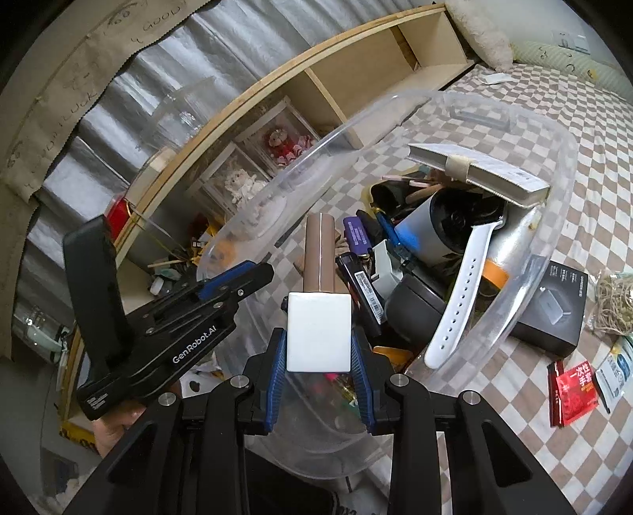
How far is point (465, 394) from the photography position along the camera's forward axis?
65 millimetres

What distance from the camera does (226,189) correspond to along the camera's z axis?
533mm

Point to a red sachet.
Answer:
(574, 392)

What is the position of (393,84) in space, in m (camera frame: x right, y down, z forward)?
(0.303, -0.760, 0.737)

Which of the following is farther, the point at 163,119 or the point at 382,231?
the point at 163,119

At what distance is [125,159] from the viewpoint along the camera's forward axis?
49.0cm

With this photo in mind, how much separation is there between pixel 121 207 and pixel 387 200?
1.589 feet

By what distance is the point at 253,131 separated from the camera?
19.14 inches

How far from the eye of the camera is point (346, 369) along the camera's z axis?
10.9 centimetres

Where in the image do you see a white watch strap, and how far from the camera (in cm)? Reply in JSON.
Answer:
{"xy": [463, 293], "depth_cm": 15.0}

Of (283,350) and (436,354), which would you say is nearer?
(283,350)

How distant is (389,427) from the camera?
0.07 m

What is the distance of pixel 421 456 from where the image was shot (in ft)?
0.15

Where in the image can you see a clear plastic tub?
(554, 222)

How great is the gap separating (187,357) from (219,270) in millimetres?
176

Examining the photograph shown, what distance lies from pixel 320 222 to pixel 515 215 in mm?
174

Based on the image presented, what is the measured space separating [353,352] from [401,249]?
0.496ft

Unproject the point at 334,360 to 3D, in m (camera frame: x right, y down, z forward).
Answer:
(0.007, 0.041, 0.110)

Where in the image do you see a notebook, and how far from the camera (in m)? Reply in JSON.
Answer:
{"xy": [479, 174], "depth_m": 0.165}

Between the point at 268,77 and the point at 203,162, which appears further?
the point at 203,162

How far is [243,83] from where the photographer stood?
0.57 metres

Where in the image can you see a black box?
(554, 313)

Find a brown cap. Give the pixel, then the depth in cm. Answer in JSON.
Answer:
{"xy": [320, 256], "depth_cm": 13.2}
